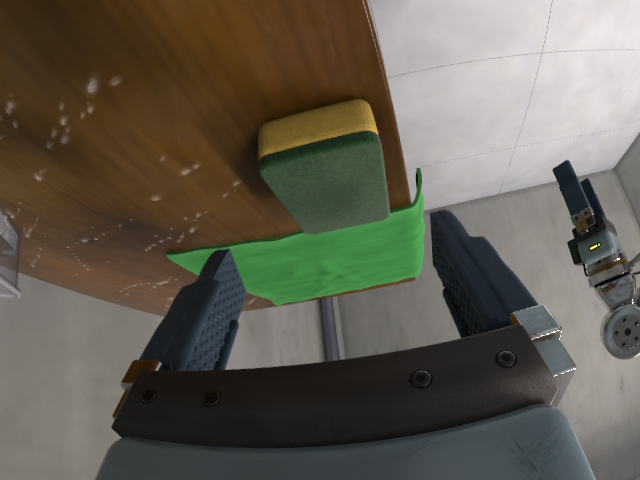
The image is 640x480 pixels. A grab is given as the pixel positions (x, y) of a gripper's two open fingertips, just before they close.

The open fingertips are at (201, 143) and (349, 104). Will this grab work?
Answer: No

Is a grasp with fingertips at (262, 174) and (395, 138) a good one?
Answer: Yes

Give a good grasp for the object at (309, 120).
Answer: [[255, 161], [392, 123]]

